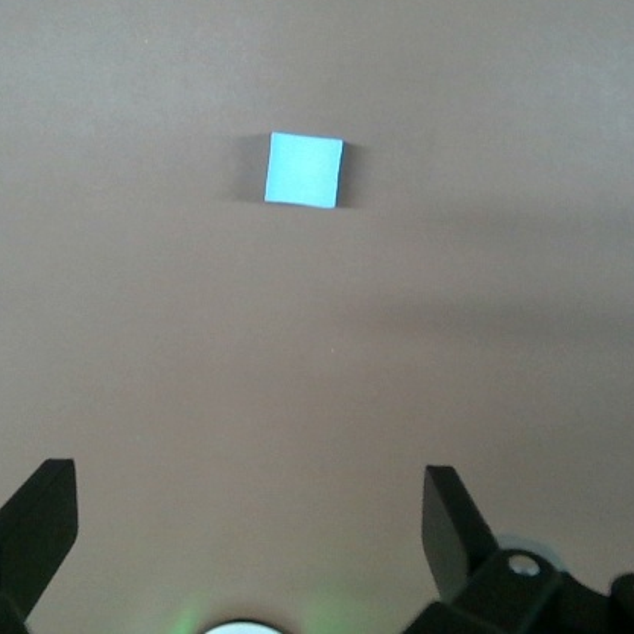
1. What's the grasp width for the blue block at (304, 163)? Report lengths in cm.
Roughly 6 centimeters
